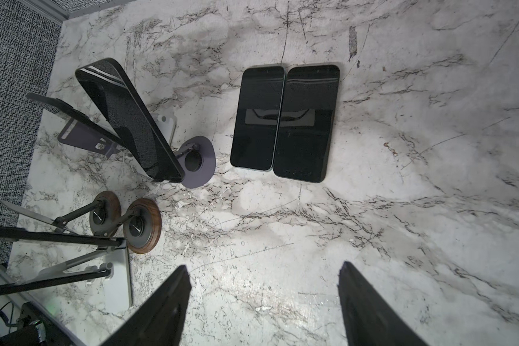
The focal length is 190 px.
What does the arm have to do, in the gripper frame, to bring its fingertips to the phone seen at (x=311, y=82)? right by 7.6 cm, up by 6.4 cm, forward by 22.0 cm
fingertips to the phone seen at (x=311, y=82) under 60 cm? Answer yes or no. yes
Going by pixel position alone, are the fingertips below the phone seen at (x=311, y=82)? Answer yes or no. yes
